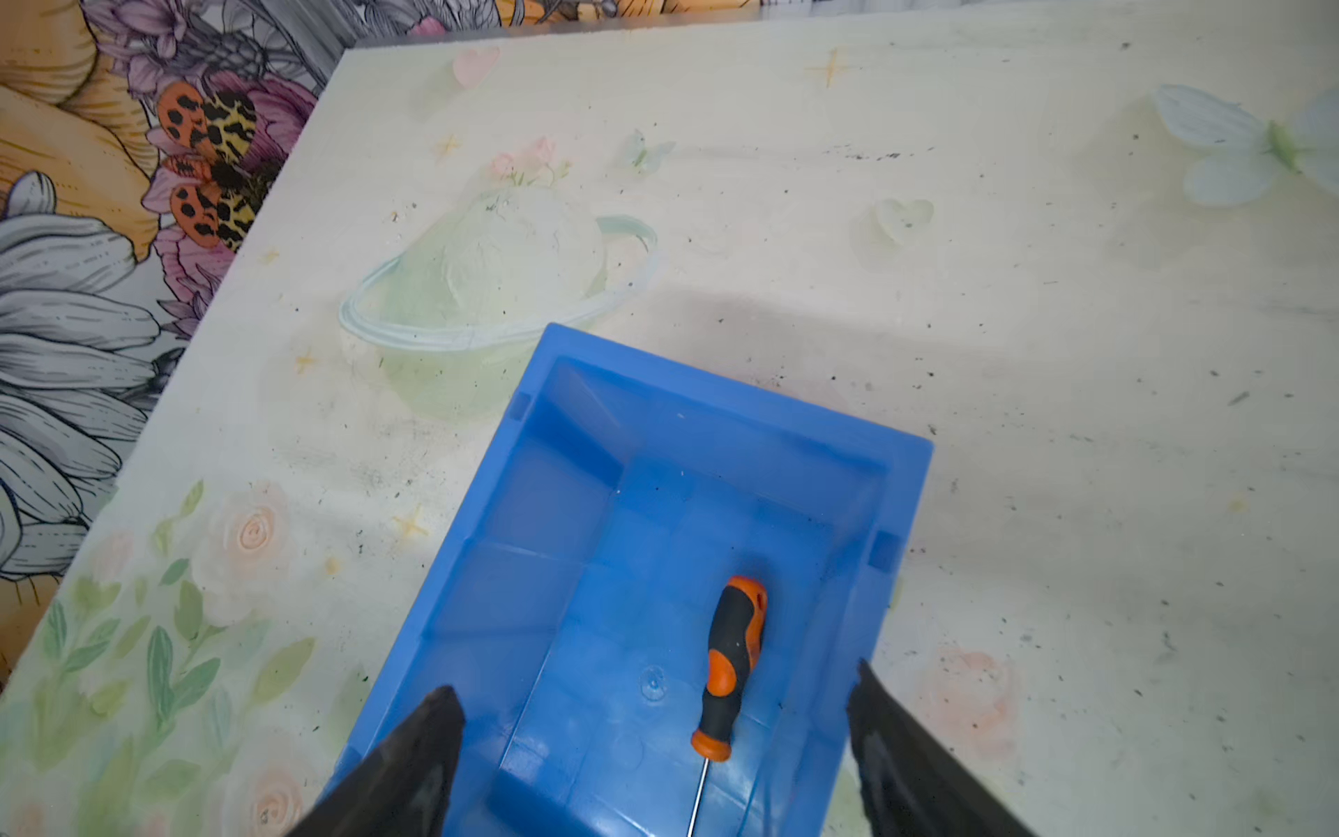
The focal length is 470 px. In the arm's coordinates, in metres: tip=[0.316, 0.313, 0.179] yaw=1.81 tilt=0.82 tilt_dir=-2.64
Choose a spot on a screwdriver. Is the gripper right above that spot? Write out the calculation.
Screwdriver: at (741, 608)
Going straight down, the gripper lands at: (733, 646)
Offset right in the picture ≈ 0.005 m
Offset up in the picture ≈ 0.016 m
Picture right, in the arm's axes = (cos(yaw), sin(yaw)) = (cos(1.81), sin(1.81)) = (-0.237, 0.972)
Picture up, in the arm's axes = (-sin(yaw), cos(yaw)) = (-0.972, -0.237)
Move = offset right × picture right + offset up × picture up = 0.005 × (-0.237, 0.972) + 0.016 × (-0.972, -0.237) = (-0.017, 0.001) m
Goal = tip + move = (0.316, 0.313) + (-0.017, 0.001) = (0.299, 0.314) m
Distance to move = √((-0.017)² + 0.001²) = 0.017 m
Lined up (within 0.02 m)? 0.017 < 0.02, so yes
